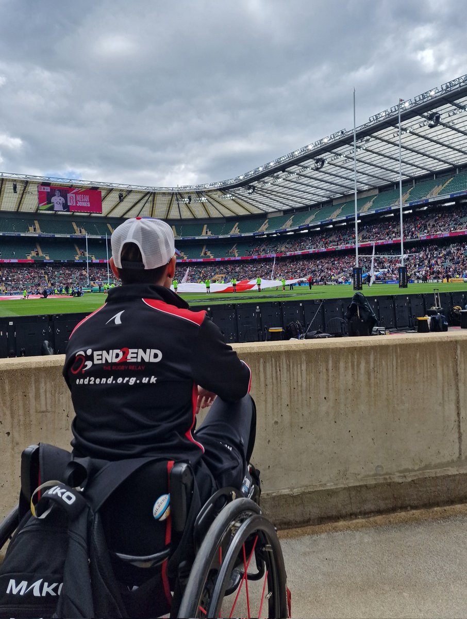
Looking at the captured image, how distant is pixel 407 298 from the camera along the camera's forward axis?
16359 mm

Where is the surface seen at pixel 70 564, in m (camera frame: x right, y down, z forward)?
(-0.43, 0.67, 1.11)

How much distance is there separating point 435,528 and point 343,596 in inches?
38.2

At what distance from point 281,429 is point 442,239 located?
6293cm

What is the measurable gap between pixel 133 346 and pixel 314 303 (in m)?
13.4

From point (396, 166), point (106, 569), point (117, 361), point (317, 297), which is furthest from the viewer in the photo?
point (396, 166)

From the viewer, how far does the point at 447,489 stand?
3.09m

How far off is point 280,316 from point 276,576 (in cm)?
1251

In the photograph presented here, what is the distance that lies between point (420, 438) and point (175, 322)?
7.97 ft

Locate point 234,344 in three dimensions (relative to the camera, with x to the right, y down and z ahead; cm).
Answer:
(1, 25, 310)

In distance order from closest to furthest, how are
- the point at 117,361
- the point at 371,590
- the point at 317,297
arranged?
the point at 117,361 < the point at 371,590 < the point at 317,297

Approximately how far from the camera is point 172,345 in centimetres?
141

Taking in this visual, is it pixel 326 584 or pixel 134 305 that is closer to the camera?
pixel 134 305

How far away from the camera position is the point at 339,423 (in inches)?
116

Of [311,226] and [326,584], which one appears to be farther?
[311,226]

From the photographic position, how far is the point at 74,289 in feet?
185

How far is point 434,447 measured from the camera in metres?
3.10

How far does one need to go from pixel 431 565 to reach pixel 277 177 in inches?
2511

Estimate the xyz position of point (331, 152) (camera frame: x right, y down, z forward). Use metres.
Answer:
(11.84, -18.97, 51.38)

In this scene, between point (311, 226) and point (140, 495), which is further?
point (311, 226)

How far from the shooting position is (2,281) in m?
65.8

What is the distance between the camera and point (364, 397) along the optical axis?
2.99m

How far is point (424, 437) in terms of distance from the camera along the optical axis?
3080 mm
